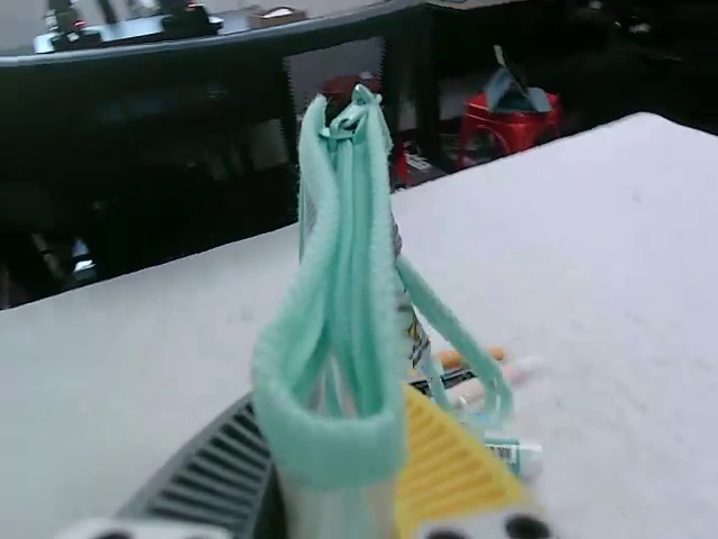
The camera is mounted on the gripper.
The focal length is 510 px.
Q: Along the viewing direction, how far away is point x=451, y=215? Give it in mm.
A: 547
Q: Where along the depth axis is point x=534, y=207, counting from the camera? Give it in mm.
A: 548
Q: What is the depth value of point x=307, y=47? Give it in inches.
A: 20.5
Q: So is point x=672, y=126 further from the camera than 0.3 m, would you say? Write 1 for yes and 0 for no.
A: 1
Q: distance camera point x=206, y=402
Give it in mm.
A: 356
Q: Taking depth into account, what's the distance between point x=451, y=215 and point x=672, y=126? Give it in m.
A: 0.390
